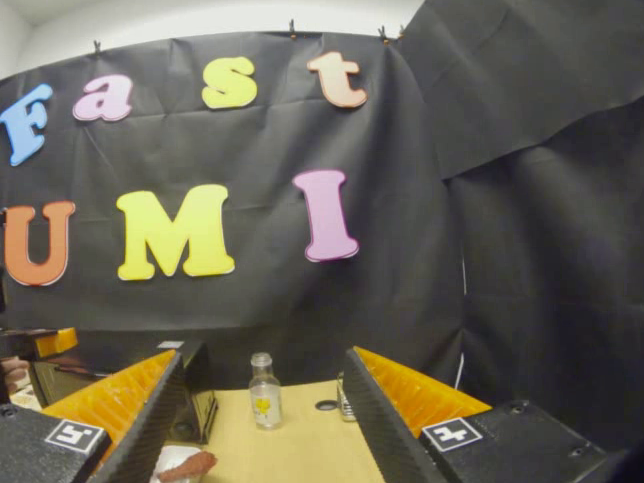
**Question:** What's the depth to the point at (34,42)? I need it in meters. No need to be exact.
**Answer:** approx. 0.92m

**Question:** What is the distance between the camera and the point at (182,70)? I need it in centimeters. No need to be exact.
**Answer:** approx. 90cm

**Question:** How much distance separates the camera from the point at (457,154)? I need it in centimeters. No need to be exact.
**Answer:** approx. 87cm

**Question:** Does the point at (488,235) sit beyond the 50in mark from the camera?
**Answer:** no

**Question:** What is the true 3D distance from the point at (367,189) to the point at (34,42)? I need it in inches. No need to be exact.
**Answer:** approx. 82in

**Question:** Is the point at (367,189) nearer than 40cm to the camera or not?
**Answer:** no

